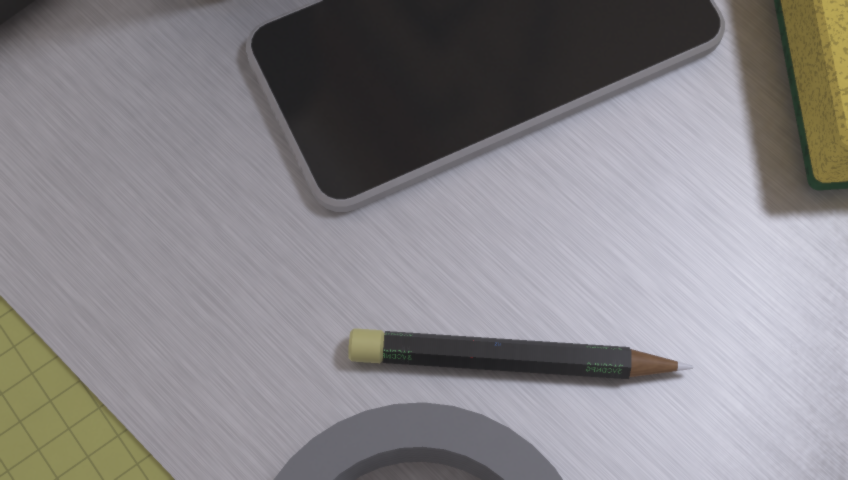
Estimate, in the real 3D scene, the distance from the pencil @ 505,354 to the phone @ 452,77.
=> approx 4.0 inches
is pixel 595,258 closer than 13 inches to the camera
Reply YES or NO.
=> NO
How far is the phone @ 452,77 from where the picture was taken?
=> About 18.1 inches from the camera.
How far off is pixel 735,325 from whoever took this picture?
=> It's 17.3 inches away.
